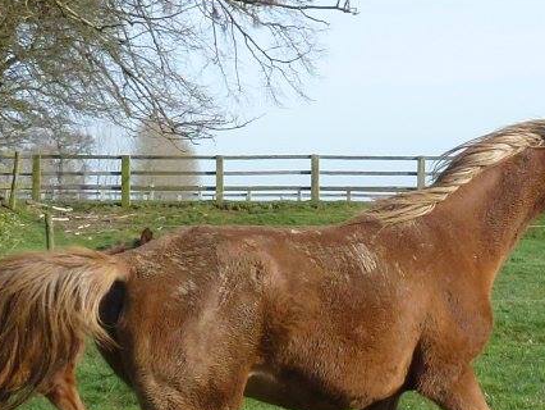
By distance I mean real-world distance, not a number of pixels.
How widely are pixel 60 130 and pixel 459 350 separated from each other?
18.2 metres

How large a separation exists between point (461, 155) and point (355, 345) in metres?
1.68

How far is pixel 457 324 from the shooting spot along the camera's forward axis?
5350 millimetres

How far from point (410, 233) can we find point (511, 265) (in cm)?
1761

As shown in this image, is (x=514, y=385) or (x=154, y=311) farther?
(x=514, y=385)

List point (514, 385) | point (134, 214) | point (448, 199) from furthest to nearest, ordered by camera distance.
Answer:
point (134, 214) > point (514, 385) > point (448, 199)

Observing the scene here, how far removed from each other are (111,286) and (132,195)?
29032mm

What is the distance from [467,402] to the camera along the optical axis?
5317 mm

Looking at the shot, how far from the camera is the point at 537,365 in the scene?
39.5 ft

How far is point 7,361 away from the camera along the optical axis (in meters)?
4.63

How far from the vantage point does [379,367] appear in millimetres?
5062

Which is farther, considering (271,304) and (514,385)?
(514,385)

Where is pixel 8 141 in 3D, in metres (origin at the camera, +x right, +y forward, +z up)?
(-6.79, 25.79, 1.63)

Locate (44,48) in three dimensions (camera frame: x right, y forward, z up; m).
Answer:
(-4.11, 18.15, 2.82)

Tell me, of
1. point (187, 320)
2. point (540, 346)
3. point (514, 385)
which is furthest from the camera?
point (540, 346)

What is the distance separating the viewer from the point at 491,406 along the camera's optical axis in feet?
31.5

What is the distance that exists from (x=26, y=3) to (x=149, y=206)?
18921mm

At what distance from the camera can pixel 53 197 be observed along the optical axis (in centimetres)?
3325

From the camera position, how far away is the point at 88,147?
28464mm

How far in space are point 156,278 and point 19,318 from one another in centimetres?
66

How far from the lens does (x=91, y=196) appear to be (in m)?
33.9

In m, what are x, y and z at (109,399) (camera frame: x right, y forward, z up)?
(-1.64, 10.03, -1.95)

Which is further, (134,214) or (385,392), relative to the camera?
(134,214)
